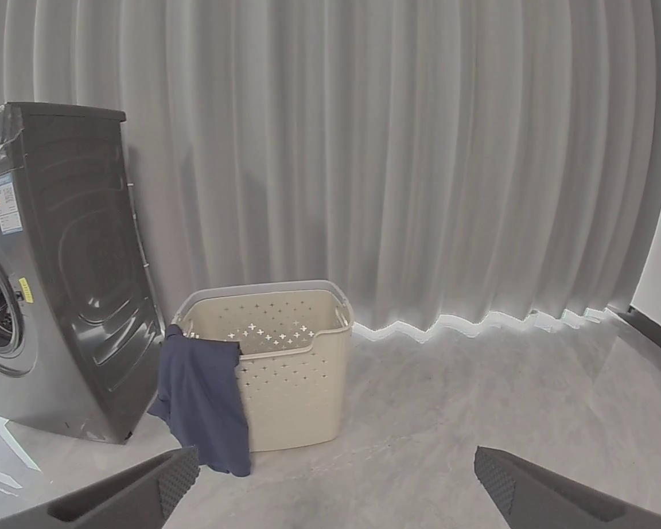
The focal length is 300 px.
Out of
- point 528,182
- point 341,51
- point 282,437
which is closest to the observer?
point 282,437

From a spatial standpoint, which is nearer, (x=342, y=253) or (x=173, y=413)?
(x=173, y=413)

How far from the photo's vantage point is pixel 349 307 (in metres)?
0.643

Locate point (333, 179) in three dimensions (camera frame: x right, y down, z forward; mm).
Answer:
(10, -268, 925)

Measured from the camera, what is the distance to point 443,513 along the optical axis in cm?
48.0

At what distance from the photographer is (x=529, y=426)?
685 millimetres

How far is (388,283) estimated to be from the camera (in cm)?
108.4

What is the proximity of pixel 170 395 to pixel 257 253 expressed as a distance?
2.046ft

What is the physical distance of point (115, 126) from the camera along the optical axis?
0.665m

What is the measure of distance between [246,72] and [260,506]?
1.189m

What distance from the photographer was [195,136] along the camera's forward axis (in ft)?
2.797

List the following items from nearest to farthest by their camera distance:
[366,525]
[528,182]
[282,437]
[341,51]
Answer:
[366,525] → [282,437] → [341,51] → [528,182]

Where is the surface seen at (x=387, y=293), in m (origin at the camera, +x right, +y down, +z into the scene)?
(0.214, 0.106, 1.098)

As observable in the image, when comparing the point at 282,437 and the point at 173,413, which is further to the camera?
the point at 282,437

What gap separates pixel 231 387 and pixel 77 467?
0.582 m

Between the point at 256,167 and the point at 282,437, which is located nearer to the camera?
the point at 282,437

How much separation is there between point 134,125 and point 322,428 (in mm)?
1067

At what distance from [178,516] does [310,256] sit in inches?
33.48

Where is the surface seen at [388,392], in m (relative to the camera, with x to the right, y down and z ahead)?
(0.180, 0.391, 0.855)

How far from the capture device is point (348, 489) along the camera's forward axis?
552 mm

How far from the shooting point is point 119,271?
0.698 meters

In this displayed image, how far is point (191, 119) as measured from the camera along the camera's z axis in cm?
82.8

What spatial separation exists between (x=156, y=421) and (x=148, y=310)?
13.43 inches
